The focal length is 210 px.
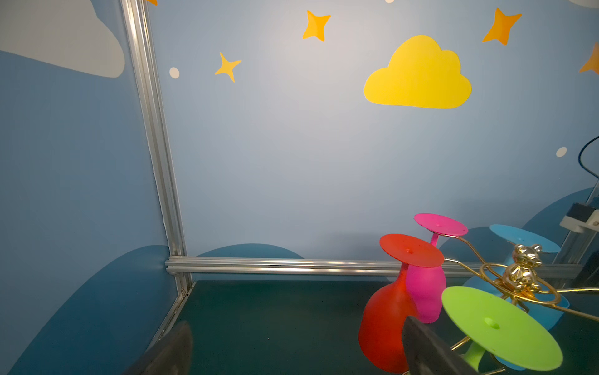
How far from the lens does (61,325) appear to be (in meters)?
0.32

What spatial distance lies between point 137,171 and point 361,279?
645 millimetres

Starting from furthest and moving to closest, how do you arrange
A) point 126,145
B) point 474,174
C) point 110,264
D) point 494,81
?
point 474,174, point 494,81, point 126,145, point 110,264

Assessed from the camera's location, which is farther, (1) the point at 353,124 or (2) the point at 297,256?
(2) the point at 297,256

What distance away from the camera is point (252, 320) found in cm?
51.0

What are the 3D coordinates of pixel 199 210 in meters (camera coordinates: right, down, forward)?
(-0.261, 0.005, 0.573)

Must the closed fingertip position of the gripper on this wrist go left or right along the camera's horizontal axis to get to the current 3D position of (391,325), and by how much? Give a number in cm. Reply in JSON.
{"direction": "right", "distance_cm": 12.7}

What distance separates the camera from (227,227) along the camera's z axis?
59.5 cm

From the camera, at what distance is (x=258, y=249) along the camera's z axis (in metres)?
0.63

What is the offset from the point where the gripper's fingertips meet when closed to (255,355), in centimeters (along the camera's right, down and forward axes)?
(-8.1, 23.3, 34.6)

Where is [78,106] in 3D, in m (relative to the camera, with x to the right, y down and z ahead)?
(-0.346, -0.154, 0.337)

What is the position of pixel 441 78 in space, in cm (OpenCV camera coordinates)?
(33.2, -27.6, 47.8)

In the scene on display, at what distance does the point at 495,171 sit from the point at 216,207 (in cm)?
75.8

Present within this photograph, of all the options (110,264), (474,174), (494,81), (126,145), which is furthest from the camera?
(474,174)

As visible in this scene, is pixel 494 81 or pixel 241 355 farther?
pixel 494 81

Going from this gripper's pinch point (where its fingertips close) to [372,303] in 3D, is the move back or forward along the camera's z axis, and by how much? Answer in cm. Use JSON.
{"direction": "forward", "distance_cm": 21.5}

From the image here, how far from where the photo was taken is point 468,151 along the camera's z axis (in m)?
0.54

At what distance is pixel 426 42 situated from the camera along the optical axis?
452 millimetres

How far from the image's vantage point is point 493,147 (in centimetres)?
54.2

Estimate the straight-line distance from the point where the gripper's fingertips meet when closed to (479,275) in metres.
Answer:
0.27

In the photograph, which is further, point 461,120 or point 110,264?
point 461,120

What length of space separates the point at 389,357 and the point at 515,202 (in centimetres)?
63.5

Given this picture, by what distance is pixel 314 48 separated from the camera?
44.6 centimetres

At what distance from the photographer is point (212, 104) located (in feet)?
1.57

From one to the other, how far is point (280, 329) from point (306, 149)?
1.325 feet

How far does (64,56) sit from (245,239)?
465 millimetres

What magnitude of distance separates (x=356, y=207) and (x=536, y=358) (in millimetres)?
458
